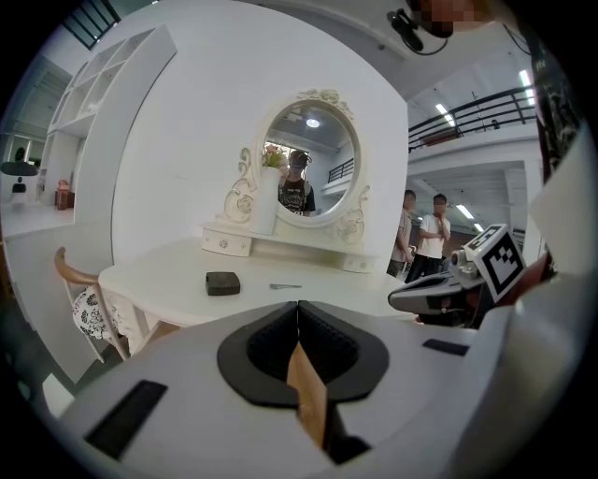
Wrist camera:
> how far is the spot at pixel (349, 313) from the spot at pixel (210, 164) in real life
68.5 centimetres
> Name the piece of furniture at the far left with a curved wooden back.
It is a wooden chair with a black-and-white patterned seat.
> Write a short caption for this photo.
Robot gripper facing a white vanity table
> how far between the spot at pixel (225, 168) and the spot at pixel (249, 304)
53.7 centimetres
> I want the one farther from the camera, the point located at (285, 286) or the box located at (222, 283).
the point located at (285, 286)
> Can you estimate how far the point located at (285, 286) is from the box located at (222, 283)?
15.2 centimetres
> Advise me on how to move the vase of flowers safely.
Grip the vase firmly around its body, keep it upright, and lift it clear of the mirror before moving it.
